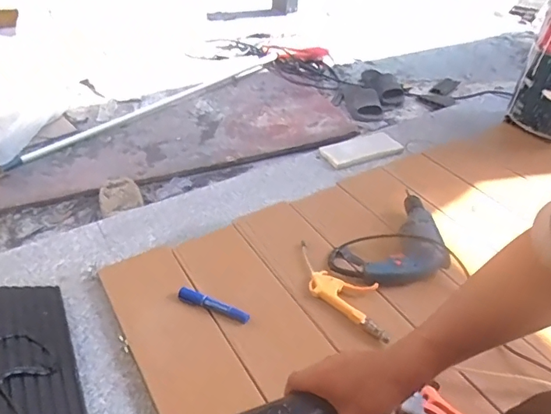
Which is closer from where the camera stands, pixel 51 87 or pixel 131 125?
pixel 131 125

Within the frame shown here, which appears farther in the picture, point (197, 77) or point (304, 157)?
point (197, 77)

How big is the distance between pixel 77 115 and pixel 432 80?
1.357 m

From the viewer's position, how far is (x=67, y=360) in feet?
2.451

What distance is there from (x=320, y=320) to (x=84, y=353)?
418 mm

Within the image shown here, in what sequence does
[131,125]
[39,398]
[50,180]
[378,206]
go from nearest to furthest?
[39,398], [378,206], [50,180], [131,125]

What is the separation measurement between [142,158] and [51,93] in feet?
1.778

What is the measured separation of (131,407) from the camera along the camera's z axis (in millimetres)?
711

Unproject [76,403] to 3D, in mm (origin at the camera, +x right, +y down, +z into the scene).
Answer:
(-308, 305, 696)

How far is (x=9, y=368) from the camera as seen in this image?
26.87 inches

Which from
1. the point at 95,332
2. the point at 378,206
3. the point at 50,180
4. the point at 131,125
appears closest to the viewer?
the point at 95,332

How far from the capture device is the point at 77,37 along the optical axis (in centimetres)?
187.9

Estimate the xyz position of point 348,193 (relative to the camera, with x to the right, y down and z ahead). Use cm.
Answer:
(17.7, -3.2, 109.5)

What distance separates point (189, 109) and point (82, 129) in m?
0.350

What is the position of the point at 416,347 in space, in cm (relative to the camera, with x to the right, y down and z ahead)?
(15.0, 14.9, 47.8)

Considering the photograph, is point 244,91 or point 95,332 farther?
point 244,91

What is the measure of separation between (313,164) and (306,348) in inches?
23.28

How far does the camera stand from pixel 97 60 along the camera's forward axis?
1.808 meters

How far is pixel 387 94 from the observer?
1.641 meters

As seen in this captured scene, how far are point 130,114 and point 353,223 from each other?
2.893 feet

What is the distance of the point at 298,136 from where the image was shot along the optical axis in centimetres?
143.4

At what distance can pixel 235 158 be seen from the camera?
1311mm

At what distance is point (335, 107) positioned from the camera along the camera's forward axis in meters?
1.567
